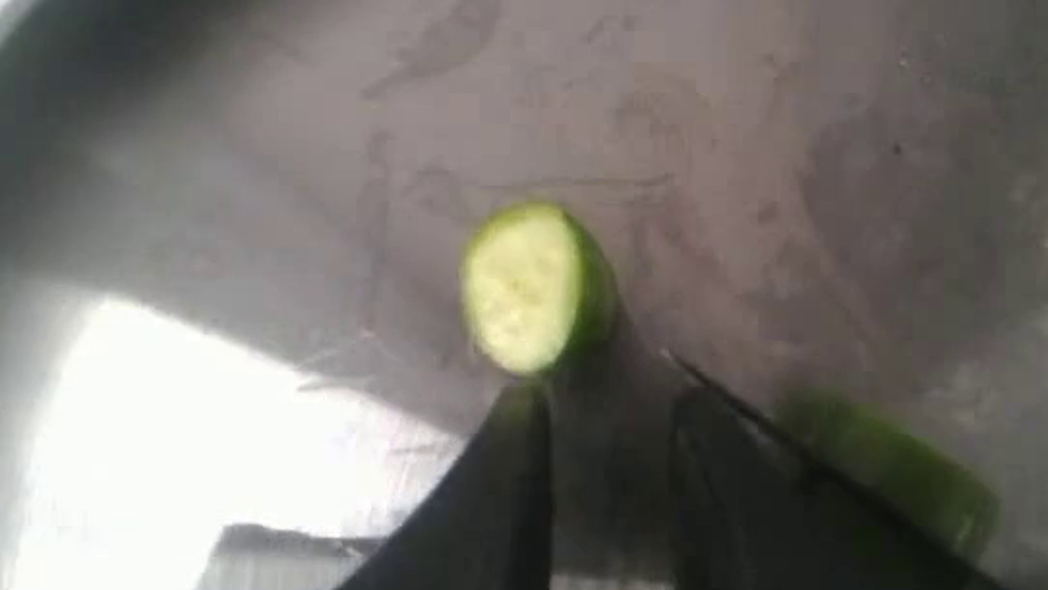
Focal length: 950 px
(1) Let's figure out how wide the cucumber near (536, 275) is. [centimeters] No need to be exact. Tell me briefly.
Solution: Side to side, the width of the cucumber near (536, 275) is about 2 centimeters.
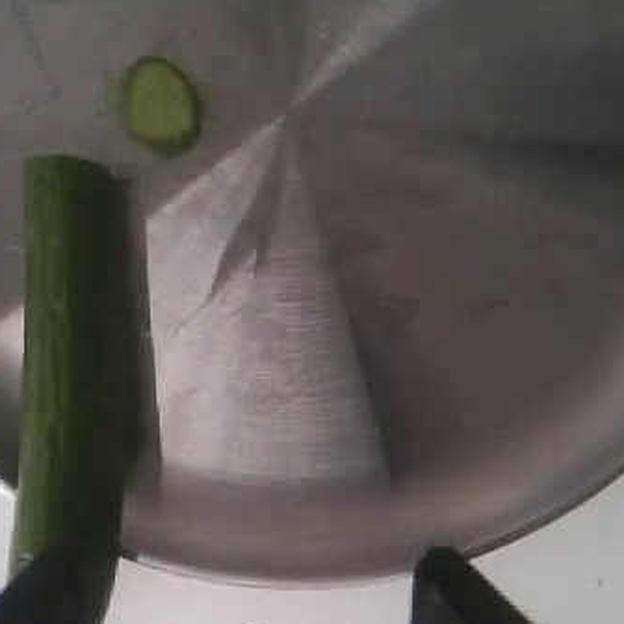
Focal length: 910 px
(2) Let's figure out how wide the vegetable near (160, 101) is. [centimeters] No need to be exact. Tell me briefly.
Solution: Side to side, the width of the vegetable near (160, 101) is about 2 centimeters.
